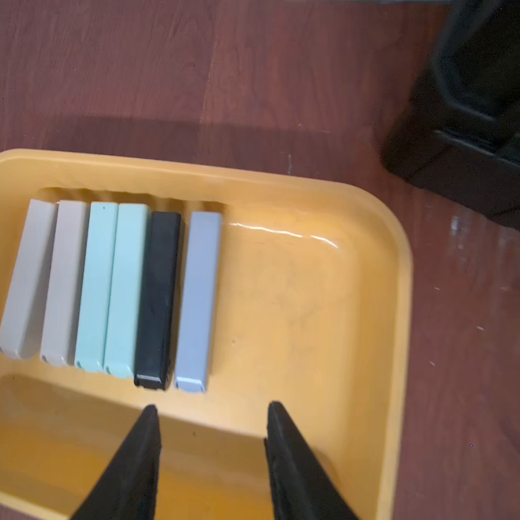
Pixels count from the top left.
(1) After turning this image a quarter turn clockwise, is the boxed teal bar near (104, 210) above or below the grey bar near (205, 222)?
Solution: above
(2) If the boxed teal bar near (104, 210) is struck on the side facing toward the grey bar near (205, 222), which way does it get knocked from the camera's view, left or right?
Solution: left
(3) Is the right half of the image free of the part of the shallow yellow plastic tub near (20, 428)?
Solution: yes
